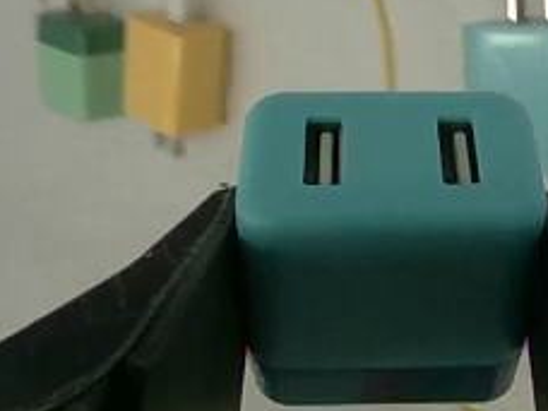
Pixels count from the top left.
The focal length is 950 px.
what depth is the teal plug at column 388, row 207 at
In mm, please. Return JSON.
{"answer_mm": 117}
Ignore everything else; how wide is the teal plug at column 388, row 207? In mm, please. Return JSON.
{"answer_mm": 38}
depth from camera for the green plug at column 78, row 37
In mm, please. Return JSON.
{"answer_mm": 412}
